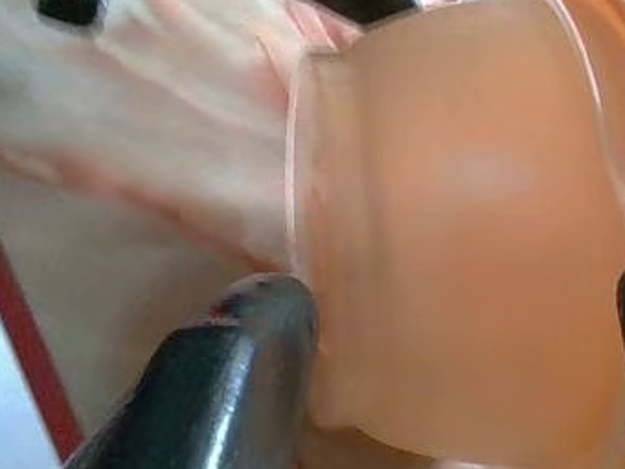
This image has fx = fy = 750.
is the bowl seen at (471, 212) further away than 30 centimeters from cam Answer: no
